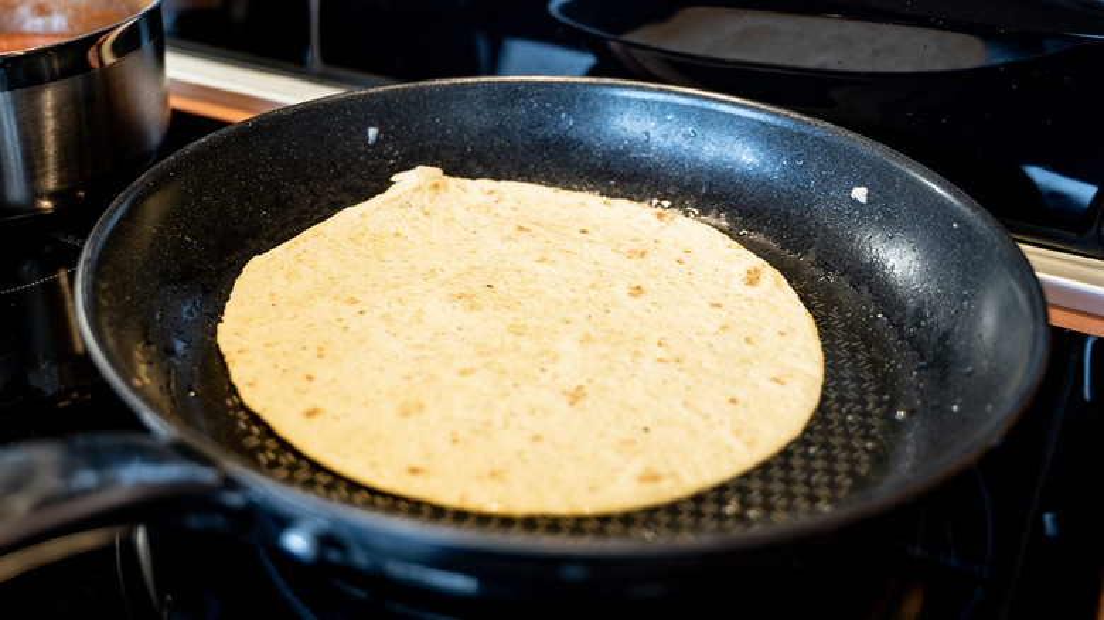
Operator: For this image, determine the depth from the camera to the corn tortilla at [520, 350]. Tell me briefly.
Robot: I'd say 45.5 centimeters.
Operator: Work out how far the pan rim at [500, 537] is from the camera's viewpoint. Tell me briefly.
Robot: About 31.8 centimeters.
